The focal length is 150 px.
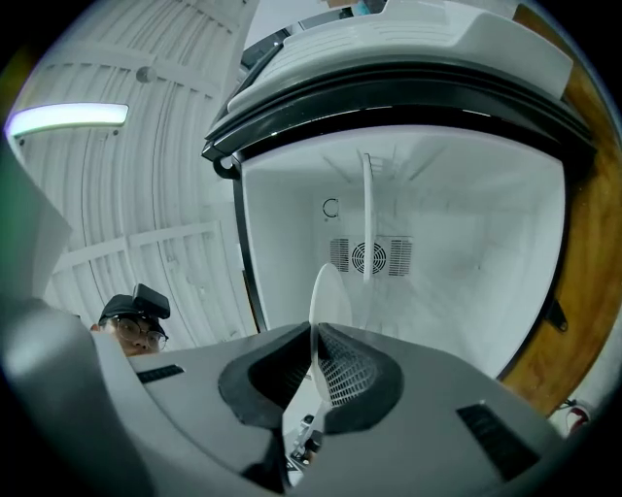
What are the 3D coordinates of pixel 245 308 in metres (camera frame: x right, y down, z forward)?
(-1.261, 1.015, 2.544)

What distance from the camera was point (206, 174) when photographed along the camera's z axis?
1882 mm

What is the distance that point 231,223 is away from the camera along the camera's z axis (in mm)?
2220

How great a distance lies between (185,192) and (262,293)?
2.512 m

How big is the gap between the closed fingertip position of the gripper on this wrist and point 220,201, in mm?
2507

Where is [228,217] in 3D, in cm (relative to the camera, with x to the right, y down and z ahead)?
(-135.5, -59.2, 216.7)

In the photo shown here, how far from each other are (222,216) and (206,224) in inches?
10.65

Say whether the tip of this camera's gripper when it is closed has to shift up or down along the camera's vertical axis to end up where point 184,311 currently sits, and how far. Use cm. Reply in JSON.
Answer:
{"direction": "down", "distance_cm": 82.7}

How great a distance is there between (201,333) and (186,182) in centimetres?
247.8

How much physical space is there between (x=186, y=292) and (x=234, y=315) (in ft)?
3.097

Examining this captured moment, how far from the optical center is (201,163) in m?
1.857

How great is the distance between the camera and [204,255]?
83.14 inches

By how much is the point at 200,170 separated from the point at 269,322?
277.2 cm

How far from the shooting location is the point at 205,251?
212.5cm

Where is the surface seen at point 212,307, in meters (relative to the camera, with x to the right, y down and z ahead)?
(-1.757, 0.929, 2.216)

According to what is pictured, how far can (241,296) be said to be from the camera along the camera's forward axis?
8.093ft

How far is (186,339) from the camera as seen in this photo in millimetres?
1731

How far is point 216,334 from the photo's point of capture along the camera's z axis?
2.236 metres

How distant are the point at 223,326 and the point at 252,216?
3.009m

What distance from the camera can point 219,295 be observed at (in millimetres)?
2357
